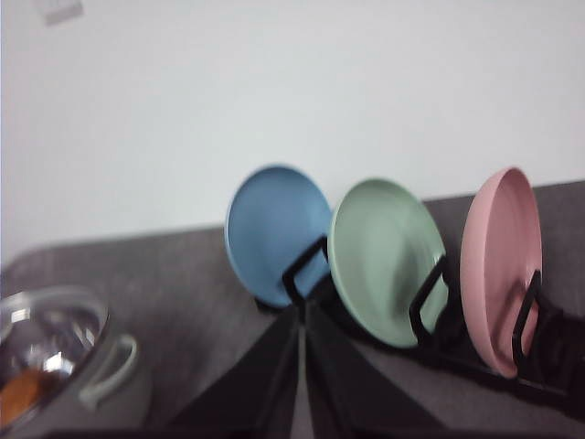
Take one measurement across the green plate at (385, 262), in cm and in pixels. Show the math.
True span ≈ 19.6 cm
Opposite edges: (371, 179), (405, 349)
Span in the image = √((405 - 371)² + (349 - 179)²) = 173 px
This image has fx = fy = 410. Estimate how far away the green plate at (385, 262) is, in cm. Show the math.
Distance = focal length × true span / span in the image = 410 × 19.6 / 173 = 46.5 cm
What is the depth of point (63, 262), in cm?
92.3
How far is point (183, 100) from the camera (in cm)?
79.1
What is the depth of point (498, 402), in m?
0.404
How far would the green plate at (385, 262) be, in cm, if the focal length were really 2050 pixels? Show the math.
Distance = focal length × true span / span in the image = 2050 × 19.6 / 173 = 232.3 cm
